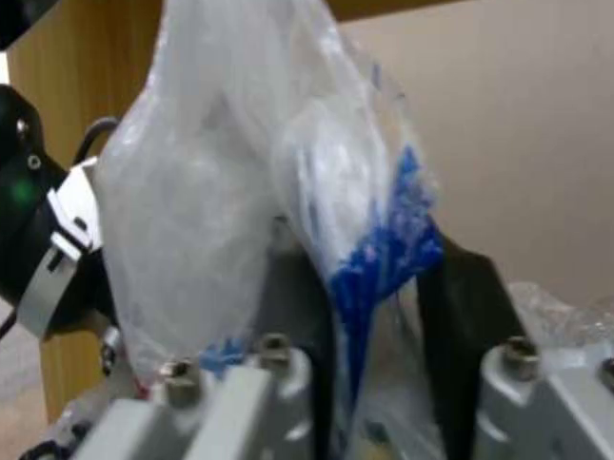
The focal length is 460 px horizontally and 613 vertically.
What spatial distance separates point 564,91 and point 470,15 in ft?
0.687

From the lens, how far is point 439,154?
3.209 ft

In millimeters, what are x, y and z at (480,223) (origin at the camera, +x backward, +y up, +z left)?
(-962, 9, -370)

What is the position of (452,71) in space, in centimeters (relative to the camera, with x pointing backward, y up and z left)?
(-94.2, 24.4, -30.1)

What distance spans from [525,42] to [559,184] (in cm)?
21.5

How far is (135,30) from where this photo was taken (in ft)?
2.344

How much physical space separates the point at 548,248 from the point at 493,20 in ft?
1.171

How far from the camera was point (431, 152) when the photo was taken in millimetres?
988

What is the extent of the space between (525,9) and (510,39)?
0.154 ft

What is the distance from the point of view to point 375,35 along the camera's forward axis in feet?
3.306

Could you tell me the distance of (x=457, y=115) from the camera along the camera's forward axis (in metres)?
0.949

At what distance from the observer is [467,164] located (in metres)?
0.954

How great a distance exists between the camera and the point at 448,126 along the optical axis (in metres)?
0.964

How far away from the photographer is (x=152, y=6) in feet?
2.412

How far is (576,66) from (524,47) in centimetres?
9.6

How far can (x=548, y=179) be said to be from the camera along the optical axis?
87.8 cm

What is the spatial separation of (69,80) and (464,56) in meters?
0.703

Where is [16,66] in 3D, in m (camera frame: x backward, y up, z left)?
(-0.579, 0.146, 0.345)
